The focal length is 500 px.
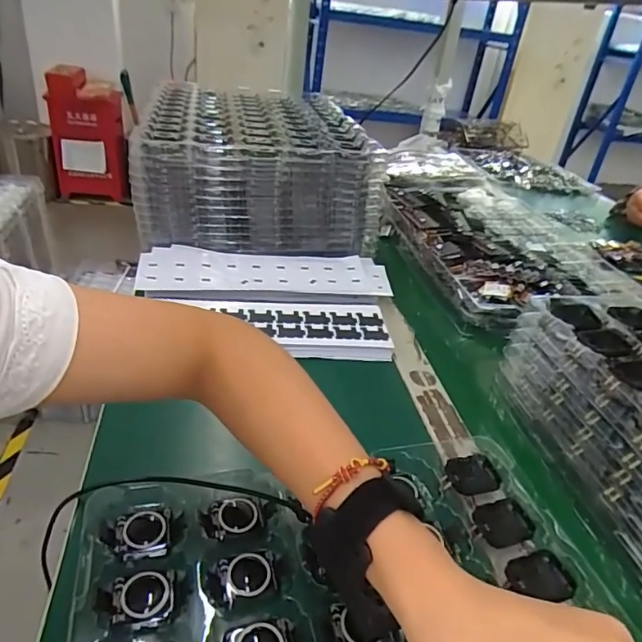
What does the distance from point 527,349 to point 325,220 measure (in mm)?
335

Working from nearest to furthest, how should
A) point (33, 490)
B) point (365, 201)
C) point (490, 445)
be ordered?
point (490, 445) < point (365, 201) < point (33, 490)

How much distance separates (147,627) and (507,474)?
0.30 m

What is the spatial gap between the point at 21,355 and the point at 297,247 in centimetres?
52.4

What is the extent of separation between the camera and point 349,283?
68.3cm

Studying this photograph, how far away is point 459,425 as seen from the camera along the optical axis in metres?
0.50

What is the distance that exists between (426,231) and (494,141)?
0.92 m

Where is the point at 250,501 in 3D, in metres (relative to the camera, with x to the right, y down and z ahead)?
(-0.053, 0.136, 0.381)

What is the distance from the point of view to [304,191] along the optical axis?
684 millimetres

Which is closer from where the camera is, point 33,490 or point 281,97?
point 281,97

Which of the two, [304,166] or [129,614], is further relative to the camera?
[304,166]

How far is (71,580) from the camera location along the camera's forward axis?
0.32 m

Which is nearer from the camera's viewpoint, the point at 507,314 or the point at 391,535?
the point at 391,535

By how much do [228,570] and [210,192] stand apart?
48.0 cm

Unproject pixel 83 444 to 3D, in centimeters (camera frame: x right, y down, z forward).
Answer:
(-64.8, 33.6, 137.5)

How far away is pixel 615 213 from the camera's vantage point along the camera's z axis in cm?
114.7

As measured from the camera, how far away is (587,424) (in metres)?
0.43

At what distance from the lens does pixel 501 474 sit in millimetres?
430

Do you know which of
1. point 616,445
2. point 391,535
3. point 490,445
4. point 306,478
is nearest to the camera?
point 391,535

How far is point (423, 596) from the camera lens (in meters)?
0.22

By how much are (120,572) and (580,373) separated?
0.40m

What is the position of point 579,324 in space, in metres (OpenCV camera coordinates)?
(0.245, 0.003, 0.479)

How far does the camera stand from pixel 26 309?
0.774 ft
